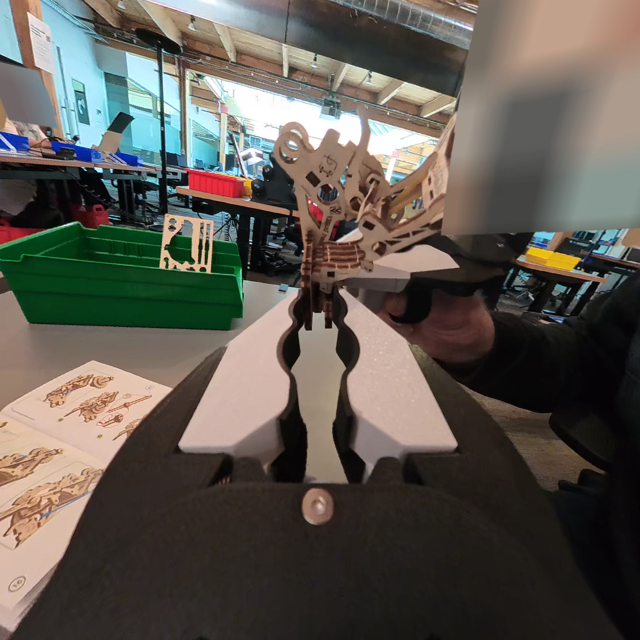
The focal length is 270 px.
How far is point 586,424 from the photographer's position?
282mm

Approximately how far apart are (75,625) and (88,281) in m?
0.427

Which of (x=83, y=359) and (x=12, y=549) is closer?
(x=12, y=549)

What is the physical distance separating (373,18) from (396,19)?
0.412 m

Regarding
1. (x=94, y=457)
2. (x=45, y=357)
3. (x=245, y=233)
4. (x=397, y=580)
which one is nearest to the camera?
(x=397, y=580)

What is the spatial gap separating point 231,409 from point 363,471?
23.3 cm

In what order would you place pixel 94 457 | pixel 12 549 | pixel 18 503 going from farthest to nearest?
pixel 94 457, pixel 18 503, pixel 12 549

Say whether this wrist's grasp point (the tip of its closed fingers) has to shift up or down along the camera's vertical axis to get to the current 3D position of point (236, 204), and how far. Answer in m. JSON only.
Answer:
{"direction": "up", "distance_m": 0.644}

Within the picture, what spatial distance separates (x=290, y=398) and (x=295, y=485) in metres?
0.025

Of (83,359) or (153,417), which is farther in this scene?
(83,359)

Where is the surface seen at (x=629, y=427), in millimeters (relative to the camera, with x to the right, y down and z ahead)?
(263, 91, 228)

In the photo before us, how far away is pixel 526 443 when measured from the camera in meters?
1.334

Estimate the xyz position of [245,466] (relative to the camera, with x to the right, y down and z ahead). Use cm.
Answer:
(-1.6, 3.2, 5.8)

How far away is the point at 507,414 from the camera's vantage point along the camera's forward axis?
151.2cm

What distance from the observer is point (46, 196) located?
234.1cm

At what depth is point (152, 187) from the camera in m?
3.994

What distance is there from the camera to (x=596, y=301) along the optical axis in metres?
0.334

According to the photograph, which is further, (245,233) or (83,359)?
(245,233)

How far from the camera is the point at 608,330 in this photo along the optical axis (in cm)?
29.8

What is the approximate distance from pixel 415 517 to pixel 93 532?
5.9cm

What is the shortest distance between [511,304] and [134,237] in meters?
3.919

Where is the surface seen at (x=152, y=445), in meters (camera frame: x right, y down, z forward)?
(-0.039, 0.029, 0.063)

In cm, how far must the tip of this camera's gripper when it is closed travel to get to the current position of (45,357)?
37.0

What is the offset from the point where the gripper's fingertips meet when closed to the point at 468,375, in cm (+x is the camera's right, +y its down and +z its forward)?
(16.1, 7.5, 14.0)

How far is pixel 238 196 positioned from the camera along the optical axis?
1696 millimetres

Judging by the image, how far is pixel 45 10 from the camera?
418.6cm

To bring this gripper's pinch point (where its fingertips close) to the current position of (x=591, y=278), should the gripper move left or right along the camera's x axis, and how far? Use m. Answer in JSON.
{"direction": "right", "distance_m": 2.080}
